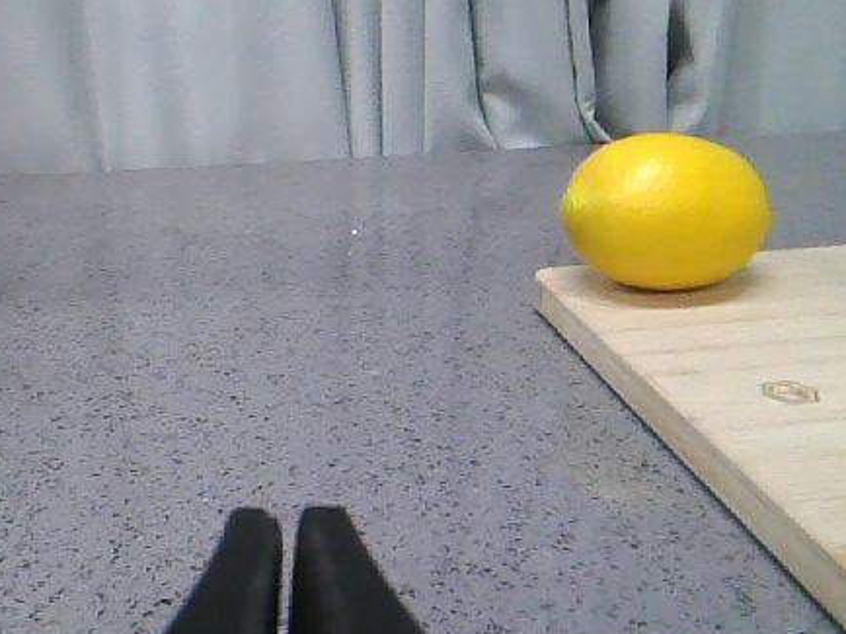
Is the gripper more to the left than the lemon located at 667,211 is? yes
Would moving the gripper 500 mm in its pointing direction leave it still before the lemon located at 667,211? no
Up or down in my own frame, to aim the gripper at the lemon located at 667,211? down
